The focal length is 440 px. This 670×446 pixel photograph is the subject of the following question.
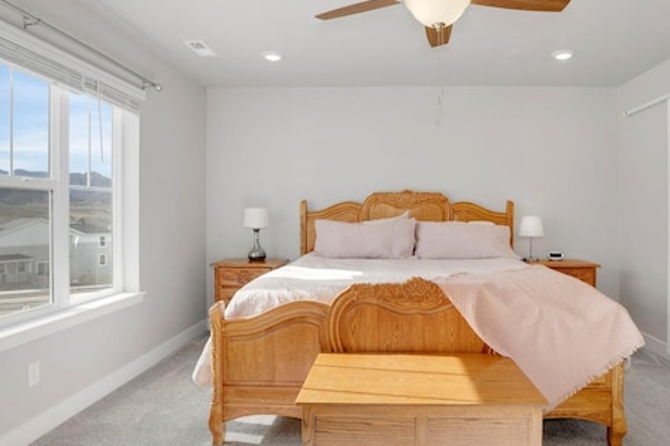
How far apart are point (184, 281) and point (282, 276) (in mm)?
1800

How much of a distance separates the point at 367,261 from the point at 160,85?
2073 mm

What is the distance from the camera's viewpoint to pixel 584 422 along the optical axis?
2364mm

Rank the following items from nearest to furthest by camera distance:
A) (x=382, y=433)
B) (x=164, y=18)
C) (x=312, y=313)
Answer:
(x=382, y=433)
(x=312, y=313)
(x=164, y=18)

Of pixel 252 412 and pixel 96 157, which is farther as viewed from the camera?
pixel 96 157

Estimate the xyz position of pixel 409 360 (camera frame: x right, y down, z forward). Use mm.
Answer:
(342, 622, 1974)

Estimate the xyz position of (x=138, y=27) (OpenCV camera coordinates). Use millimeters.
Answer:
(-1307, -1306, 3122)

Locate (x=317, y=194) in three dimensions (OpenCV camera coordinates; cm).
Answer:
(-16, -28, 447)

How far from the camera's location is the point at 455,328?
2.09m

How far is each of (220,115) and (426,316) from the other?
10.8 feet

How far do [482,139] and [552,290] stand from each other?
241cm

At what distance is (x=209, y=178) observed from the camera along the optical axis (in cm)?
458

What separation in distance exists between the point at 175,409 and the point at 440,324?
5.50 feet

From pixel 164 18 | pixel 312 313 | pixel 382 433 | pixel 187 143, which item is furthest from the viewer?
pixel 187 143

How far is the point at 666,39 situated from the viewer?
3.04 metres

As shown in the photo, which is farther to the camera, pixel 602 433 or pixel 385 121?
pixel 385 121

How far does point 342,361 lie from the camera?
1972 millimetres

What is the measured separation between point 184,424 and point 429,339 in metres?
1.44

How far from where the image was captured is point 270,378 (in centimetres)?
223

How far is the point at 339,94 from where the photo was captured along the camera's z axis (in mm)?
4449

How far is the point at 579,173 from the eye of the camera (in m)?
4.21

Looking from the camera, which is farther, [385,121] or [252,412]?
[385,121]

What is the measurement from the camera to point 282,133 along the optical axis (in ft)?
14.8
